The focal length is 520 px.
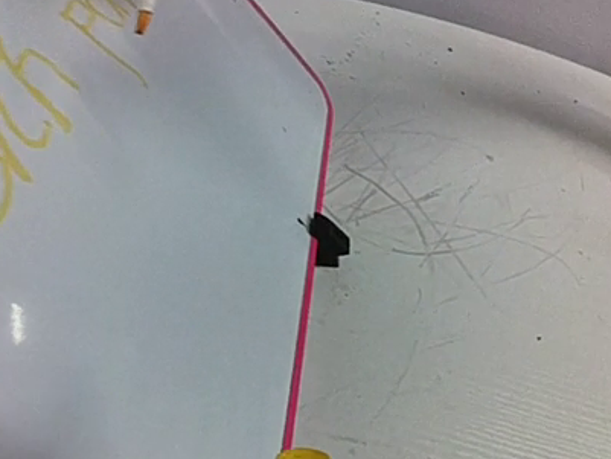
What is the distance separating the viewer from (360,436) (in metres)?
0.255

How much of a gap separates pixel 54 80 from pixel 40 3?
38mm

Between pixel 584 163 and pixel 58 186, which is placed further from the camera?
pixel 584 163

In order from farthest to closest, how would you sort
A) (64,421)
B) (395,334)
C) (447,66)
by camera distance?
1. (447,66)
2. (395,334)
3. (64,421)

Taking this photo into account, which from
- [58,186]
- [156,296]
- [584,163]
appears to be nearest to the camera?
[58,186]

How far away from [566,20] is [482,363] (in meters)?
0.444

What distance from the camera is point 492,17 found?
55.5cm

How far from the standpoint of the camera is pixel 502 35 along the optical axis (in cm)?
56.5

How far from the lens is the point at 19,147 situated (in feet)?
0.521

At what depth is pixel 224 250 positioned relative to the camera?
0.766 ft

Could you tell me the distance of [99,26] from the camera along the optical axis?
0.686 ft

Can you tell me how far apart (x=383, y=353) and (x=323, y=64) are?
301 millimetres

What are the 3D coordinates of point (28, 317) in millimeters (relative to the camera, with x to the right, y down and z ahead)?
(-86, 26, 143)

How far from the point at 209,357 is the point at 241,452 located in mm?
42

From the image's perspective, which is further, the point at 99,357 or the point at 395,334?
the point at 395,334

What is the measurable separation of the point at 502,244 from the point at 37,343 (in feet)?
0.970

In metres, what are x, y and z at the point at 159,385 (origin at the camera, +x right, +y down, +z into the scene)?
(-0.053, 0.056, 0.177)

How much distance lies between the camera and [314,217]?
0.992ft

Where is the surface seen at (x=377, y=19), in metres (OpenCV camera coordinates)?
(0.080, -0.237, 0.549)

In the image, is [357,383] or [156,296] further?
[357,383]

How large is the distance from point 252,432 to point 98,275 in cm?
9.4

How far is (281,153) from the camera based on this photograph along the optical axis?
0.994 feet

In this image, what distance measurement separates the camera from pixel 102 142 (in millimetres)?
192
